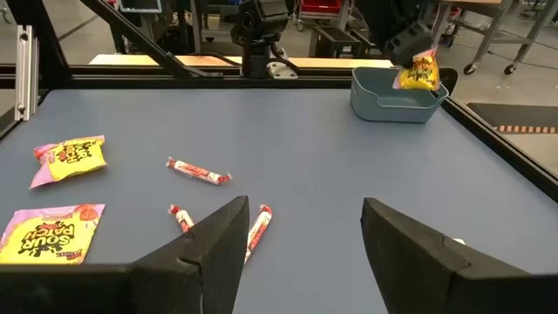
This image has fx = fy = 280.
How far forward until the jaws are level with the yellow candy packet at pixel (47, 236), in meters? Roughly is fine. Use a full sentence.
Projected onto the approach axis, the distance from the fingertips to the yellow candy packet at pixel (47, 236) comes to 0.12 m.
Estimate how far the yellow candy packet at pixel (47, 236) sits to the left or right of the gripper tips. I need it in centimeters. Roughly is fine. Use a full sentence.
The left/right gap between the gripper fingers and the yellow candy packet at pixel (47, 236) measures 23 cm to the left.
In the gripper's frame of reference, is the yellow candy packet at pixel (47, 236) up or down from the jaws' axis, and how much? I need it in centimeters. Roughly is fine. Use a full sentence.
In the gripper's frame, the vertical correction needed to align with the yellow candy packet at pixel (47, 236) is 10 cm down.
